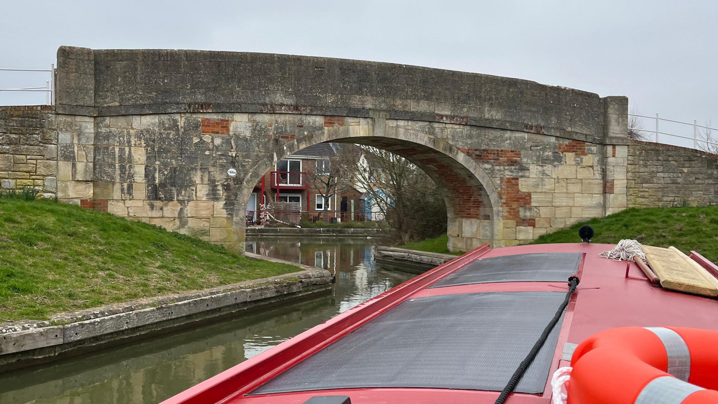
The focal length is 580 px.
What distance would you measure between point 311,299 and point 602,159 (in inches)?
304

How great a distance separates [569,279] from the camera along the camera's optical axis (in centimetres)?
308

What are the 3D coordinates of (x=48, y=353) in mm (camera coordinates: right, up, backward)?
(-2716, -1325, -5082)

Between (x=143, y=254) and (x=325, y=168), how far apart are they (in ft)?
87.9

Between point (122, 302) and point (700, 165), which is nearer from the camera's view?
point (122, 302)

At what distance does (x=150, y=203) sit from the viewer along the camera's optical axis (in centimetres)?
1007

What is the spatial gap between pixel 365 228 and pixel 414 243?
9791 millimetres

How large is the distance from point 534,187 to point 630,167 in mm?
2532

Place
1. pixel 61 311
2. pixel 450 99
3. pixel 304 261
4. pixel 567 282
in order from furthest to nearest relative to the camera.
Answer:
pixel 304 261 > pixel 450 99 > pixel 61 311 > pixel 567 282

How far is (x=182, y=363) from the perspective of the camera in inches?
220

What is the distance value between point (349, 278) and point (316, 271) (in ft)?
7.90

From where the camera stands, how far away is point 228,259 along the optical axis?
963 cm

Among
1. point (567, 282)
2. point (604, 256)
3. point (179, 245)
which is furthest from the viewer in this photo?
point (179, 245)

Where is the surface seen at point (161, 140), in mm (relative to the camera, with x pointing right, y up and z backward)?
(-3423, 1070, -10085)

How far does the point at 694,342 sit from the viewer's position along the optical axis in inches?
50.5

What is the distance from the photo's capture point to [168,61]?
10092 millimetres

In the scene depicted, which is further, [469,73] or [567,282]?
[469,73]

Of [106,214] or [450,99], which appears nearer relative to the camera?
[106,214]

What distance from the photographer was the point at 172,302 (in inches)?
258

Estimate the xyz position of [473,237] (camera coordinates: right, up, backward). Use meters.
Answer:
(2.56, -0.81, -12.92)

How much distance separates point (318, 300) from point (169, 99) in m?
4.38

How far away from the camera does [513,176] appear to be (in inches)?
479

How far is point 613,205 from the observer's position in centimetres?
1283
